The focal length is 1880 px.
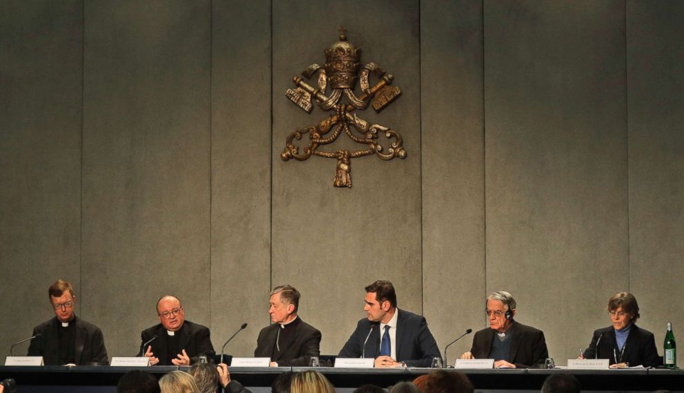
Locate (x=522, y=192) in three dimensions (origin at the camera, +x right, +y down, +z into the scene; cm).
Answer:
(136, -3, 1410)

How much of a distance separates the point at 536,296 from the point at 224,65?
3.05 m

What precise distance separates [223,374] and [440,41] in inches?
218

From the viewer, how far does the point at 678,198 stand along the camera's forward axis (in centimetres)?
1373

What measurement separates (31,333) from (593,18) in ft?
16.2

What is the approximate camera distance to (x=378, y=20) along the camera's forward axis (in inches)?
572

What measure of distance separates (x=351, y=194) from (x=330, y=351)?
4.04 ft

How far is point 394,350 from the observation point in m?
11.7

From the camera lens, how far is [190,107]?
581 inches

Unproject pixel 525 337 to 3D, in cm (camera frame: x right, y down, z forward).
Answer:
(113, 87, 1158)

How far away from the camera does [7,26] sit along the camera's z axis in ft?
49.4

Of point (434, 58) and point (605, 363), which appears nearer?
point (605, 363)

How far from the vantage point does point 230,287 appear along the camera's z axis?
14.5 metres

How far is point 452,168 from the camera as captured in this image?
14.2 metres

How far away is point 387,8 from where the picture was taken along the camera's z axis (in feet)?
47.7

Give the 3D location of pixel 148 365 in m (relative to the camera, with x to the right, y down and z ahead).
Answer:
(-1.12, 0.98, 10.91)

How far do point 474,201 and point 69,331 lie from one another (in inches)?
127

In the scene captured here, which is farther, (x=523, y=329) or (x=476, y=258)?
(x=476, y=258)

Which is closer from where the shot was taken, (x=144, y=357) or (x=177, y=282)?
(x=144, y=357)

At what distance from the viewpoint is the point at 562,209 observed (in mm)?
14023

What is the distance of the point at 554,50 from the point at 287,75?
2085 mm
